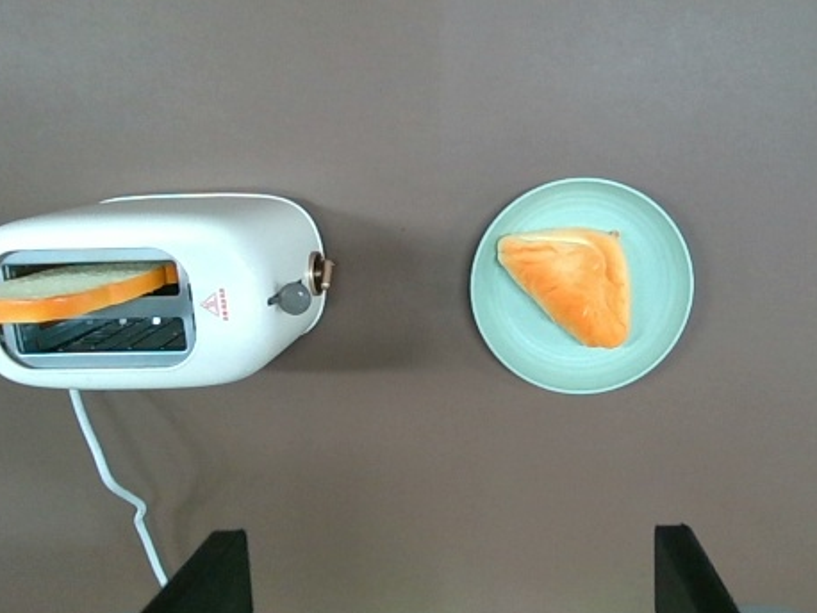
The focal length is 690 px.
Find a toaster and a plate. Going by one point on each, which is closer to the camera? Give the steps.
Toaster: at (241, 293), depth ≈ 48.4 cm
Plate: at (532, 346), depth ≈ 63.9 cm
Depths: 48.4 < 63.9
Answer: toaster
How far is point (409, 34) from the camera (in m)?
0.592
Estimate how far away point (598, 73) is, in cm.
59.3
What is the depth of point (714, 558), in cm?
68.7
